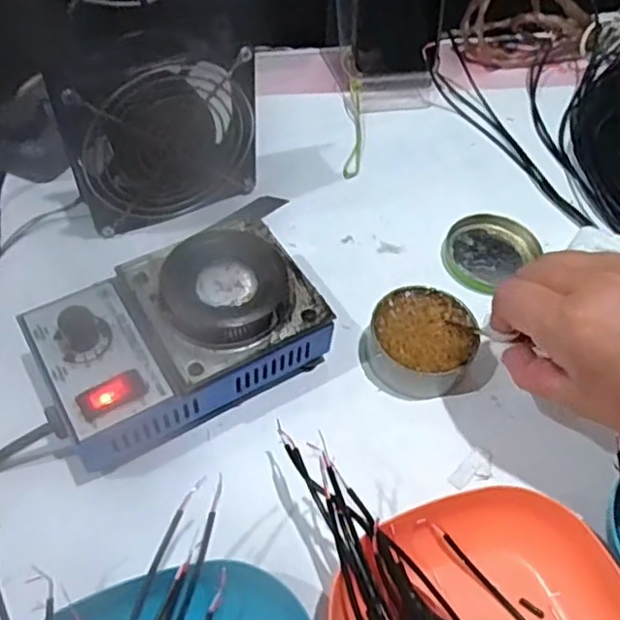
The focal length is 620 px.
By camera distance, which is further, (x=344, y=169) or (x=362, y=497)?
(x=344, y=169)

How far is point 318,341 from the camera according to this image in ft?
1.171

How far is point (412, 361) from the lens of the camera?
1.177 ft

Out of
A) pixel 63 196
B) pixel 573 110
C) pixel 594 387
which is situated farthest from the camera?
pixel 573 110

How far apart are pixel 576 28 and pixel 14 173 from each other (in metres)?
0.503

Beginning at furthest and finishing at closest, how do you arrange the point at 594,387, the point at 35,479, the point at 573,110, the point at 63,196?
the point at 573,110
the point at 63,196
the point at 35,479
the point at 594,387

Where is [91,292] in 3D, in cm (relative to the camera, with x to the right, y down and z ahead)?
(-12.4, -1.0, 35.4)

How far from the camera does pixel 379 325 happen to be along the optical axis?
371mm

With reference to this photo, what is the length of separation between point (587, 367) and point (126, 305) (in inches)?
9.38

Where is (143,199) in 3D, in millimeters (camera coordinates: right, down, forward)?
(-113, -74, 421)

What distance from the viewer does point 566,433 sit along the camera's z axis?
362 mm

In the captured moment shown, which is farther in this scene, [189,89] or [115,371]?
[189,89]

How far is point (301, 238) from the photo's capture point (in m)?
0.440

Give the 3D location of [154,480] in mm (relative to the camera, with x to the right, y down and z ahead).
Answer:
(-83, 91, 334)

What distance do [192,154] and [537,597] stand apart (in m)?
0.327

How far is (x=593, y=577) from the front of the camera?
0.977ft

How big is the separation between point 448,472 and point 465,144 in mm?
289

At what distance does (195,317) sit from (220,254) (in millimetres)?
42

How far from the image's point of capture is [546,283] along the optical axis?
0.302 meters

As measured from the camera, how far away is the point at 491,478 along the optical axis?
0.344 metres

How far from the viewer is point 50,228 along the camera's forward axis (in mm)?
426

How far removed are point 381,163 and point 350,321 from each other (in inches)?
6.14

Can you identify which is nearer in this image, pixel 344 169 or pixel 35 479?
pixel 35 479
